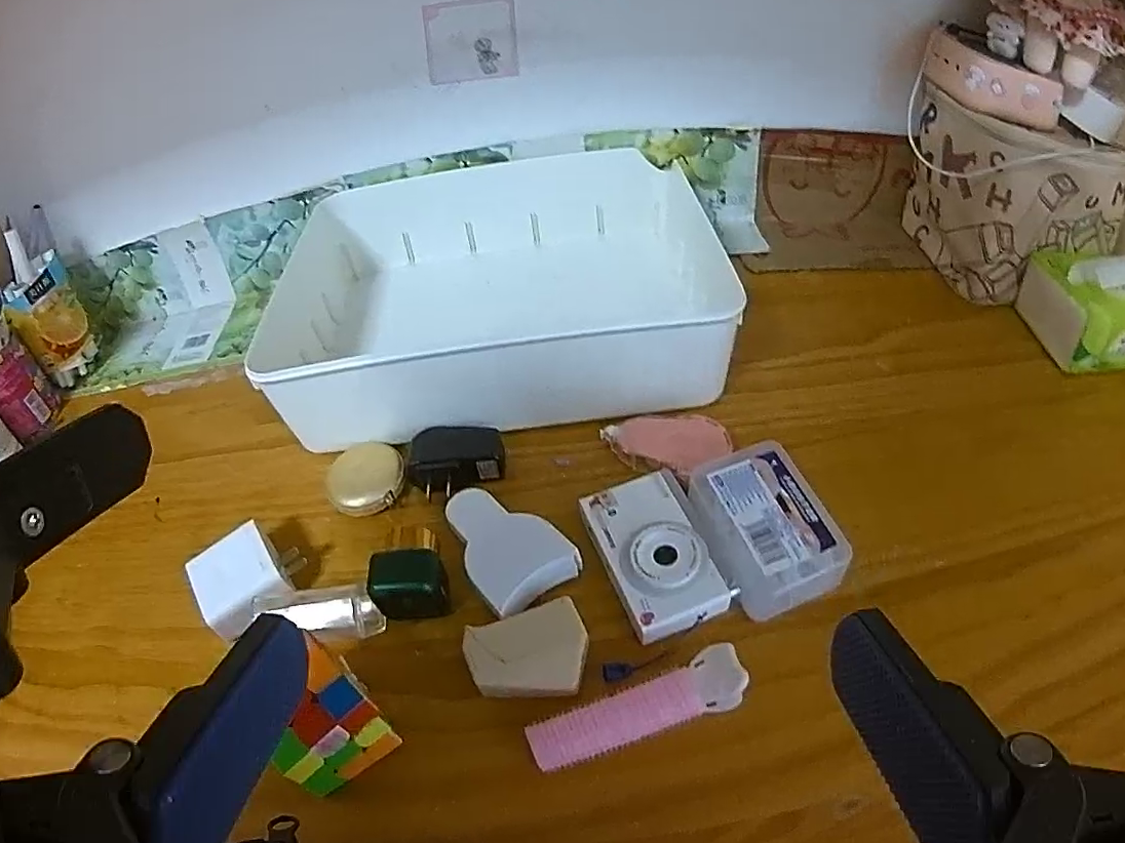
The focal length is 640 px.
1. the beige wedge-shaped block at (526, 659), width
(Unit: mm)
about 59 millimeters
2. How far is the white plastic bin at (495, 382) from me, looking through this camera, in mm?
about 380 millimeters
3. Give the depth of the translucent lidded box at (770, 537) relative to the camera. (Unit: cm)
about 31.3 centimeters
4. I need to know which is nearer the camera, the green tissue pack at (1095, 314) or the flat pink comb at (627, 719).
the flat pink comb
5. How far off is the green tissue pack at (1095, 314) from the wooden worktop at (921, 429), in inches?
about 7.8 inches
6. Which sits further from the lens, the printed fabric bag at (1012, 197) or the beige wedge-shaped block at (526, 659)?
the printed fabric bag
